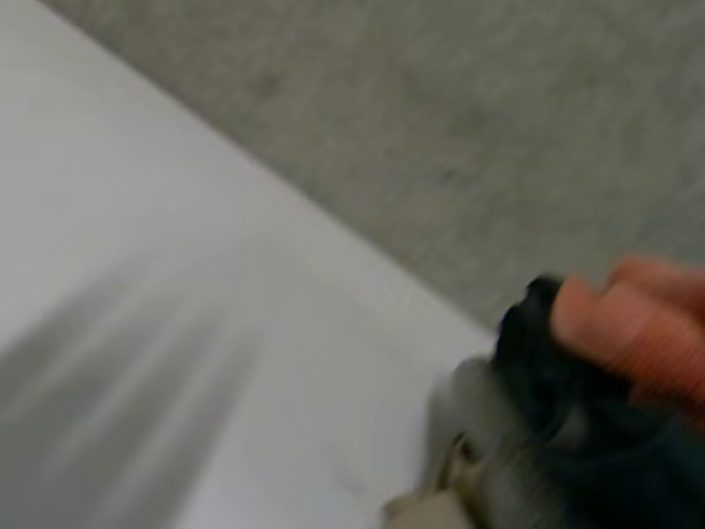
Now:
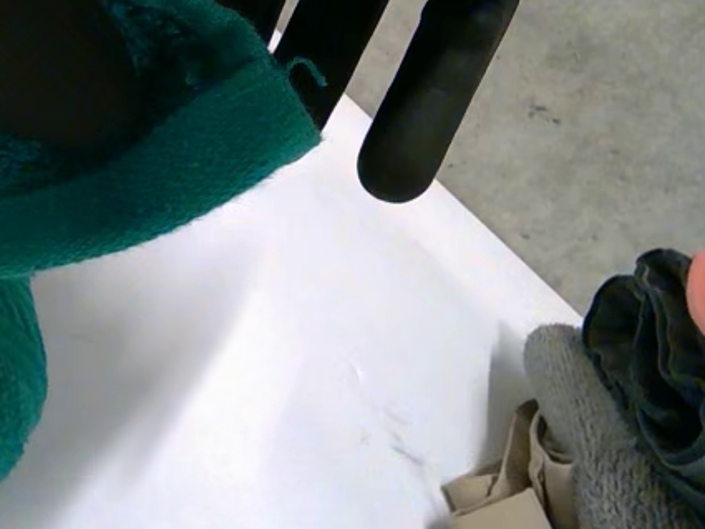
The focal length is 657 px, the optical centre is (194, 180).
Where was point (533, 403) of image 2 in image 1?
[463, 432]
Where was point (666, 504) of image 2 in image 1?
[546, 480]
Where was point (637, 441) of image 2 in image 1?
[527, 435]
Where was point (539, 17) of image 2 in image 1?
[436, 95]
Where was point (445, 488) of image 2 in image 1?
[385, 506]
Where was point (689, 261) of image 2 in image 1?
[562, 283]
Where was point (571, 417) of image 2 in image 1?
[482, 427]
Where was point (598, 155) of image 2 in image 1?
[508, 208]
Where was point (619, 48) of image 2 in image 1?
[507, 115]
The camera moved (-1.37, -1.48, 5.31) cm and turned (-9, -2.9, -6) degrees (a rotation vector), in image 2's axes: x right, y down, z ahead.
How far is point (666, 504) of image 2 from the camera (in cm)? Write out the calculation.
Match in image 1: (546, 480)
Lens distortion: small
Corrected for the turn = (546, 480) rotated by (9, 2.9, 6) degrees = (539, 404)
Disparity in x = 539 - 666 = -127 px
Pixels from centre = 539 - 194 = 345 px
Depth = (focal length · move right - pixels from centre · move ahead) / disparity = (657 · (-1.37) - 345 · 5.31) / (-127) = (-900.09 - 1831.95) / (-127) = -2732.04 / (-127) = 21.5 cm
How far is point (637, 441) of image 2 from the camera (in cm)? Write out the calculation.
Match in image 1: (527, 435)
Lens distortion: small
Corrected for the turn = (527, 435) rotated by (9, 2.9, 6) degrees = (529, 361)
Disparity in x = 529 - 637 = -108 px
Pixels from centre = 529 - 194 = 335 px
Depth = (focal length · move right - pixels from centre · move ahead) / disparity = (657 · (-1.37) - 335 · 5.31) / (-108) = (-900.09 - 1778.85) / (-108) = -2678.94 / (-108) = 24.8 cm
